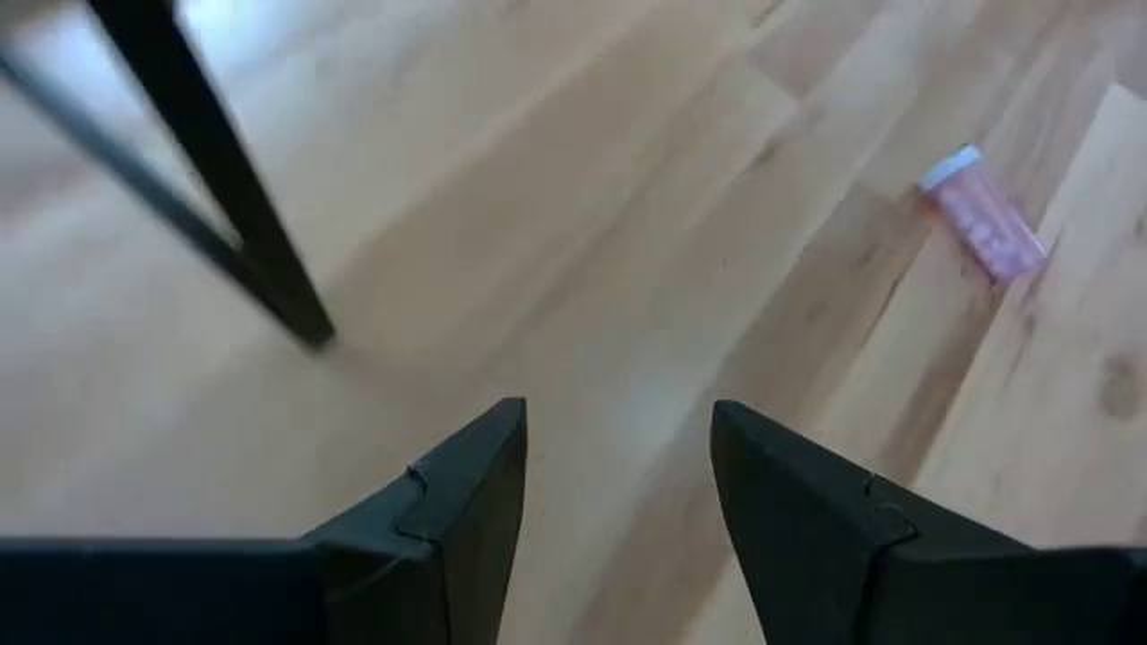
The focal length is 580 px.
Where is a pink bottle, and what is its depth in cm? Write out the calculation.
Location: (981, 214)
Edge pixels: (943, 159), (1021, 277)
Size in pixels = sqrt((1021 - 943)**2 + (277 - 159)**2) = 141 px
Physical size ~ 6.5 cm
Distance = focal length * physical size / size in pixels = 580 * 6.5 / 141 = 26.7 cm
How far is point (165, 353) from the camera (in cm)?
19.6
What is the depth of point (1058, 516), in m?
0.235
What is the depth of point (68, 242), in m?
0.202
